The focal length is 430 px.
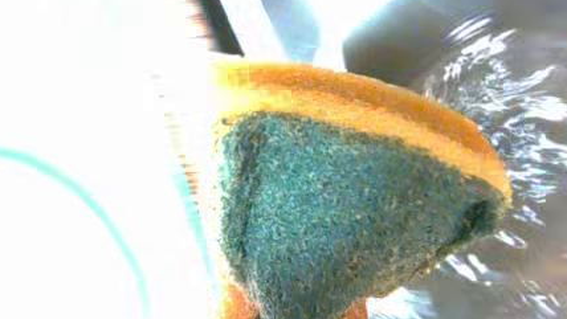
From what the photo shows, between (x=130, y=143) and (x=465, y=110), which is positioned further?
(x=130, y=143)

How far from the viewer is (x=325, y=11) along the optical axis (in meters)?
0.176

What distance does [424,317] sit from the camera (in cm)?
20.1

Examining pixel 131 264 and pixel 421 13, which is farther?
pixel 131 264

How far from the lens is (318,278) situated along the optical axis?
0.080 m

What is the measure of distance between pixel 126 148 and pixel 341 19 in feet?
0.398

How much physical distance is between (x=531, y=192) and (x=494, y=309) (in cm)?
5.7

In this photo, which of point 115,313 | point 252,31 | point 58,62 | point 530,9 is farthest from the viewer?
point 115,313

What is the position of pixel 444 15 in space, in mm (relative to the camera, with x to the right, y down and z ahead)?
(62, -55, 166)

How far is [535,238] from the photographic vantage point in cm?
17.8

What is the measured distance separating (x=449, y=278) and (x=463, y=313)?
0.019m

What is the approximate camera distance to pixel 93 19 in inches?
7.97

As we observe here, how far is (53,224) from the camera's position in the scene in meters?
0.242

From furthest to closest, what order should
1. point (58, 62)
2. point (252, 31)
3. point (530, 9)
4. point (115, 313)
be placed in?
point (115, 313), point (58, 62), point (252, 31), point (530, 9)

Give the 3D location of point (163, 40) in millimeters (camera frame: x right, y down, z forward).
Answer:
(-54, -54, 196)

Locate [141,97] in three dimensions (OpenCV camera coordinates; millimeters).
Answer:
(-68, -30, 207)

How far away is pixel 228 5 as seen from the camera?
18.5cm

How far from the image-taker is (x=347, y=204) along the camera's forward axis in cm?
8.0

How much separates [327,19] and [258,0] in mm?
30

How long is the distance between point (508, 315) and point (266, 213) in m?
0.163

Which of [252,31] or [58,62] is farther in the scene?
[58,62]

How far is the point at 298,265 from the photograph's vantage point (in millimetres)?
80

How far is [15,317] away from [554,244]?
12.01 inches
